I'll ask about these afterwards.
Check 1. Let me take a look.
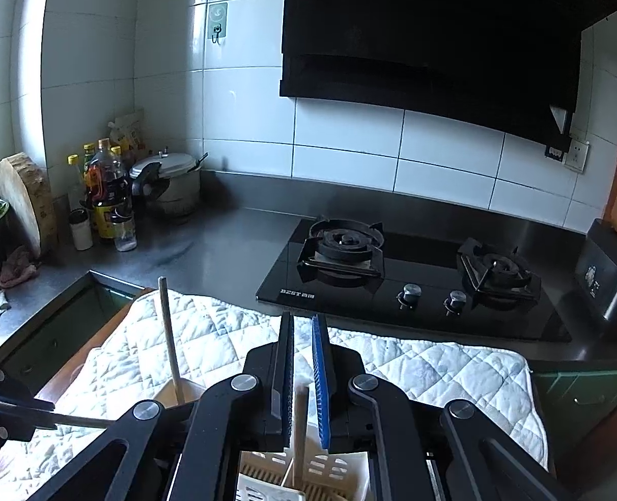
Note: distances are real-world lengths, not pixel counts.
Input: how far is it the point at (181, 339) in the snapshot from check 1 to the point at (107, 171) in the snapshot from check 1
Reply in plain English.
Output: It's about 560 millimetres.
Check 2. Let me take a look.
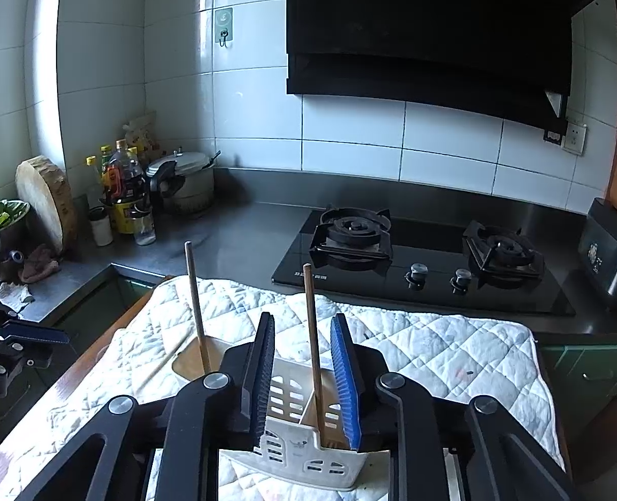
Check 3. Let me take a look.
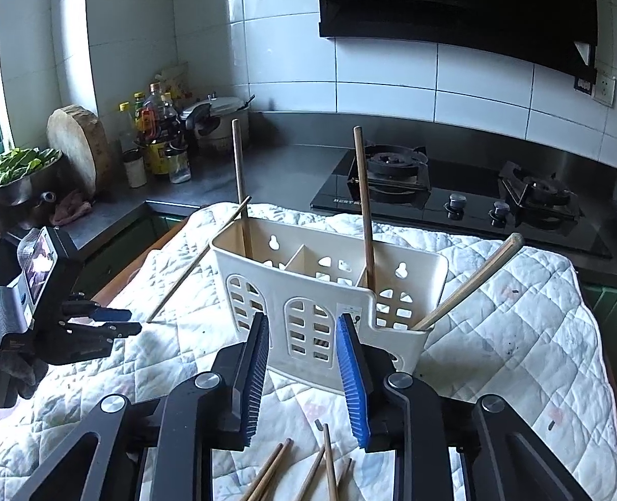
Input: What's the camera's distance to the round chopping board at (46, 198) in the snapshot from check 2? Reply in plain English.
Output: The round chopping board at (46, 198) in the snapshot from check 2 sits about 610 millimetres away.
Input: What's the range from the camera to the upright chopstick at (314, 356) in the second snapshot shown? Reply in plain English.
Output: The depth is 263 millimetres.
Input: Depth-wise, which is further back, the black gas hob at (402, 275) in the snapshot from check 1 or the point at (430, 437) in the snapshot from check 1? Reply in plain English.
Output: The more distant is the black gas hob at (402, 275) in the snapshot from check 1.
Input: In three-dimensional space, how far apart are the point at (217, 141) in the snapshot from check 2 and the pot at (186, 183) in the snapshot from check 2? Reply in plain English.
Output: Roughly 241 millimetres.
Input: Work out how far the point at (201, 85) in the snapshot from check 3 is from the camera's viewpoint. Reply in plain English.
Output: Its depth is about 1079 millimetres.
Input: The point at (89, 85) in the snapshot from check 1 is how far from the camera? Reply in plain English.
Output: That's 746 millimetres.
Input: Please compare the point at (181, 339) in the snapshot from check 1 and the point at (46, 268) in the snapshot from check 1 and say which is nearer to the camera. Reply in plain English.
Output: It looks like the point at (181, 339) in the snapshot from check 1 is nearer.
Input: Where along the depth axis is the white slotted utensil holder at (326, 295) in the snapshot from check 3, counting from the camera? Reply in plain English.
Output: About 225 millimetres from the camera.
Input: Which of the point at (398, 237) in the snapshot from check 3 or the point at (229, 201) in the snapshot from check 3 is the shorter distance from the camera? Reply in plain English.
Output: The point at (398, 237) in the snapshot from check 3, it seems.
